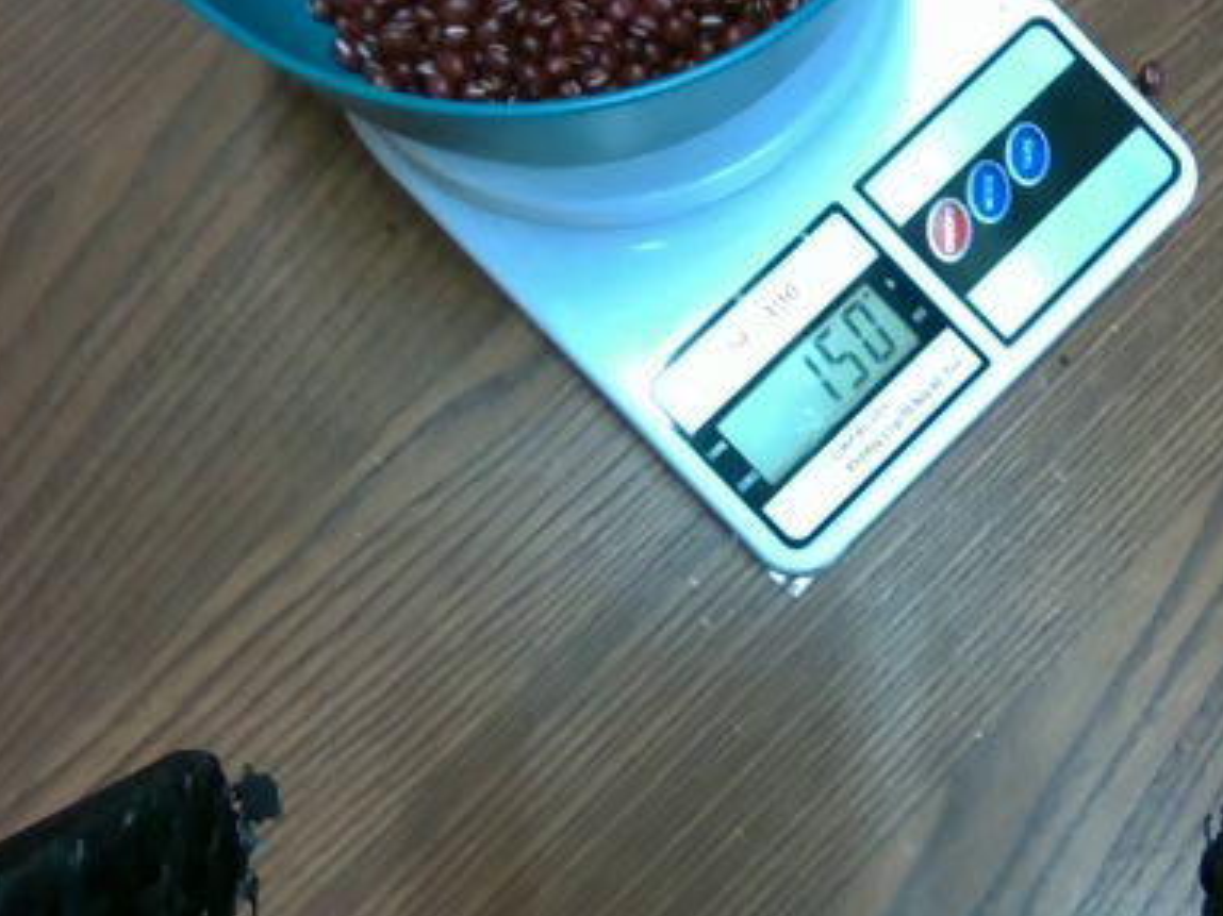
Operator: Seen through the back of a slide of this image, which side holds the display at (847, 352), right or left?
Robot: Left.
Operator: If this photo were printed on thin paper and viewed from the front, which side would the display be on, left or right?
Robot: Right.
